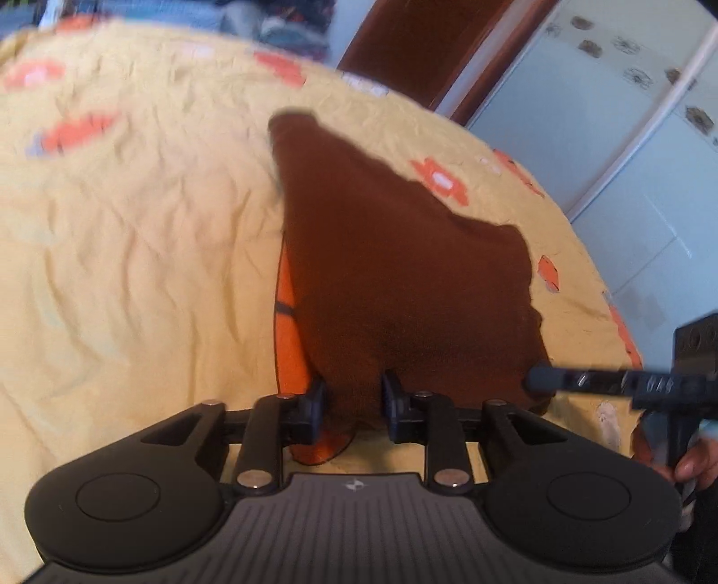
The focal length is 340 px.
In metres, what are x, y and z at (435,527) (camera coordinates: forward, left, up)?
(0.046, -0.014, -0.039)

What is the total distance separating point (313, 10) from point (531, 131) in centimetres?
141.4

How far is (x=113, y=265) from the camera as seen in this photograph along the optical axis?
0.497 ft

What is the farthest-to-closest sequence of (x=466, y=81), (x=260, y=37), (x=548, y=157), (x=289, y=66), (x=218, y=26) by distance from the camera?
(x=466, y=81) > (x=260, y=37) > (x=548, y=157) > (x=218, y=26) > (x=289, y=66)

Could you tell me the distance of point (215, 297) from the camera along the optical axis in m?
0.176

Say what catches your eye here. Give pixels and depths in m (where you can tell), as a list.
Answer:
- yellow flowered bedspread [134,247]: 0.165 m
- brown knit garment [404,279]

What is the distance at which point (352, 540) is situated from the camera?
0.145ft

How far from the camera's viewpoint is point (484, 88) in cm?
126.4

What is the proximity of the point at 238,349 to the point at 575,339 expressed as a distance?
1.275 ft

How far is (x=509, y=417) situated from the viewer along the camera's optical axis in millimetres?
85

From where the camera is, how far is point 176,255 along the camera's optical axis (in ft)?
0.583

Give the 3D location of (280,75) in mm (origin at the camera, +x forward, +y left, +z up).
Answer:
(423, 113, 341)

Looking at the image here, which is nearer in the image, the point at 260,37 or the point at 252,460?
the point at 252,460

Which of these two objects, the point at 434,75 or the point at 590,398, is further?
the point at 434,75

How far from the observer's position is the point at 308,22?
56.51 inches

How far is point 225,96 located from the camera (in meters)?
0.311

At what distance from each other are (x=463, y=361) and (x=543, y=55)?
1528 mm

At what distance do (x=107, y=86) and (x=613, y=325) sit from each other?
0.820 meters
